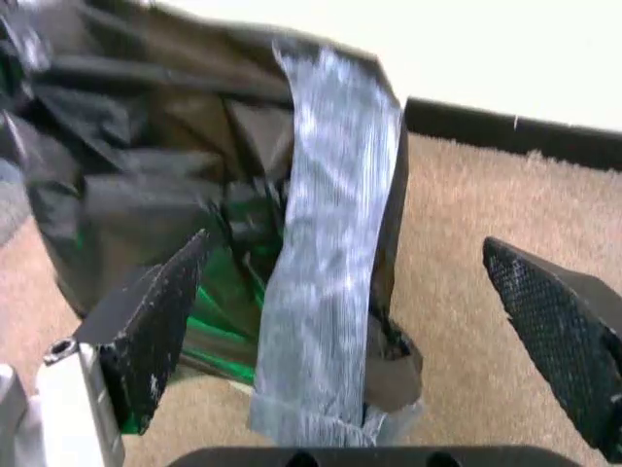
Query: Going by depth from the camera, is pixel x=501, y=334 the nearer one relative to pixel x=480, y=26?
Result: yes
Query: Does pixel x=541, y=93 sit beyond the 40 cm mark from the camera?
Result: yes
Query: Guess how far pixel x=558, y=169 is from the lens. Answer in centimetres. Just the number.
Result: 51.7
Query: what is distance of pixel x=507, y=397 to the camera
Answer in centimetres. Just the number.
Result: 35.6
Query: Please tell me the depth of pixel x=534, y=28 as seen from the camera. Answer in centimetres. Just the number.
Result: 44.0
